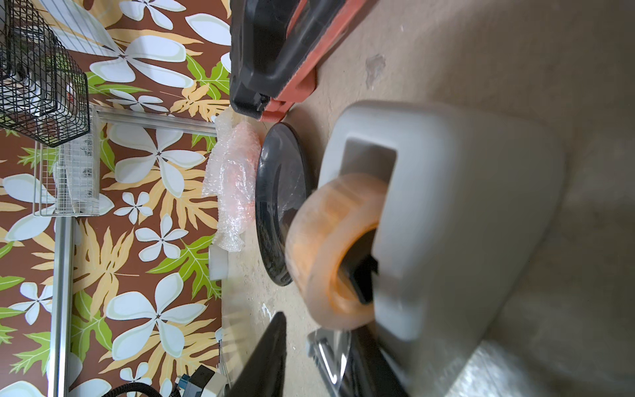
Pixel (x=566, y=295): more than 2.6 cm from the lens or not?
Yes

Give me the range from the camera to pixel (x=352, y=38). [centimetres] Roughly is fine.
15

How far off is pixel (x=527, y=308) from whoever took this picture? [centimetres] Roughly is fine.
7

From the camera, how far is pixel (x=503, y=14)? [centimetres] Roughly is fine.
8

Distance of pixel (x=566, y=139) from the lens? [centimetres] Roughly is fine.
6

